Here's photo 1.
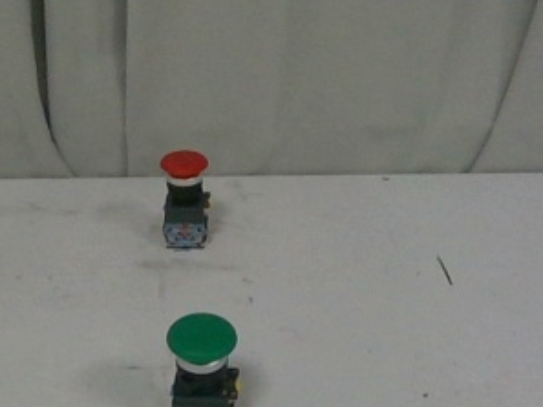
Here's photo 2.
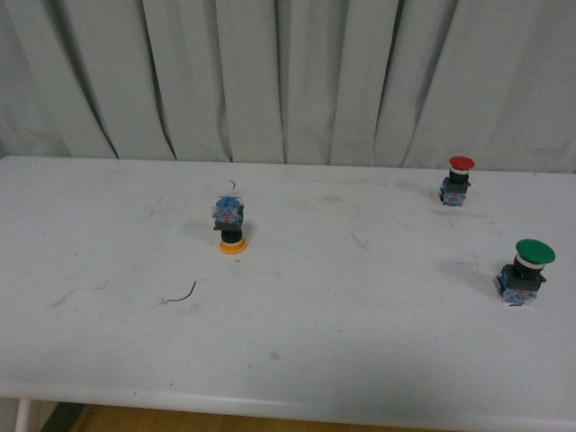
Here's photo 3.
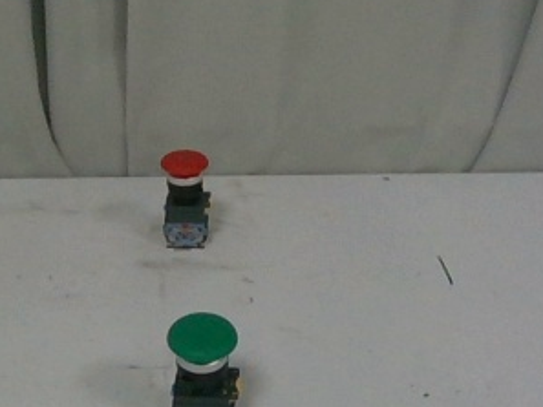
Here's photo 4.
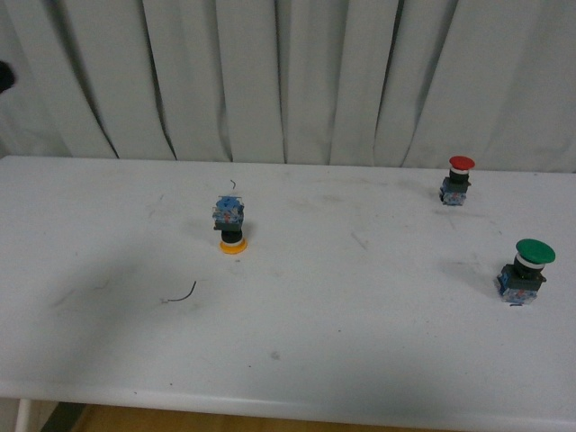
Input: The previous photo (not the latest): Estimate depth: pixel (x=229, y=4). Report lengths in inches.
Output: 23.8
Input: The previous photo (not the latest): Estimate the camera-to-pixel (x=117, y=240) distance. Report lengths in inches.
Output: 23.9
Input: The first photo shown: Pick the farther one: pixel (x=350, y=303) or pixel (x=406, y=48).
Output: pixel (x=406, y=48)
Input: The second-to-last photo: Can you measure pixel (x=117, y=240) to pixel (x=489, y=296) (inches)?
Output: 11.7
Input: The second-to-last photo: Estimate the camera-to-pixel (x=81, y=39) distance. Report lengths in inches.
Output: 23.8
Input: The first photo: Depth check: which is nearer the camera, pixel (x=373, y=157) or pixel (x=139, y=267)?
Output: pixel (x=139, y=267)
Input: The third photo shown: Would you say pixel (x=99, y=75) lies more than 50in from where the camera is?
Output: No
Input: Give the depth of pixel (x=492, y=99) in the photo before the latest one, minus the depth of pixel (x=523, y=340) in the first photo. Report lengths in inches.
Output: 6.5
